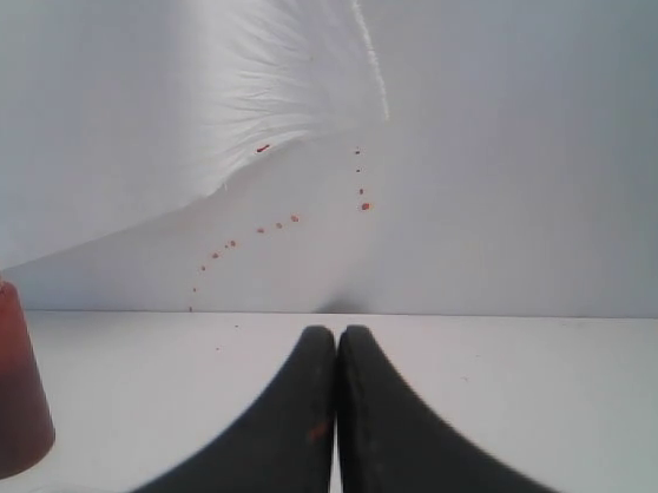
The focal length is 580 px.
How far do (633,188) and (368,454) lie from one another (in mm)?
611

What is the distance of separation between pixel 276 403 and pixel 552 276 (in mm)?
617

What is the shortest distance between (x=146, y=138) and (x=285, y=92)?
0.472 ft

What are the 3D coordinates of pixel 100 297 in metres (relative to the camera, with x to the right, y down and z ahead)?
(-0.293, 0.066, 0.750)

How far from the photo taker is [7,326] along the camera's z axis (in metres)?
0.455

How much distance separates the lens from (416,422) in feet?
0.260

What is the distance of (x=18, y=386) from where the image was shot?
468 mm

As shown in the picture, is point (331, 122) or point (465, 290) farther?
point (465, 290)

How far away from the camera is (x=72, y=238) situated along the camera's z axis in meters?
0.625

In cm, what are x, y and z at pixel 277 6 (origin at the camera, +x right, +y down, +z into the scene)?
(-4.8, -22.5, 54.3)

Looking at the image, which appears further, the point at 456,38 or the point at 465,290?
the point at 465,290

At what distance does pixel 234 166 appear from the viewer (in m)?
0.584

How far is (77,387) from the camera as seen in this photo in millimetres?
594

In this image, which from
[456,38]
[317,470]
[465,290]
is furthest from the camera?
[465,290]

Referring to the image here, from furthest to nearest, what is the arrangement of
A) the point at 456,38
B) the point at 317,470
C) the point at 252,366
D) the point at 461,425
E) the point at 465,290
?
the point at 465,290 → the point at 252,366 → the point at 456,38 → the point at 461,425 → the point at 317,470

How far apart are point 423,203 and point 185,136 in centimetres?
26.0

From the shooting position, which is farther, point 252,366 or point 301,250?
point 301,250

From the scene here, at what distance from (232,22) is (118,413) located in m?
0.379

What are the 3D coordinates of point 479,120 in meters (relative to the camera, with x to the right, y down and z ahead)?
(0.152, -0.127, 0.588)

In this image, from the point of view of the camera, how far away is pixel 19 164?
61.3 cm

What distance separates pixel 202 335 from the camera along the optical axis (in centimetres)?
67.9

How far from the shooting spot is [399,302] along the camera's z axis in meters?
0.690
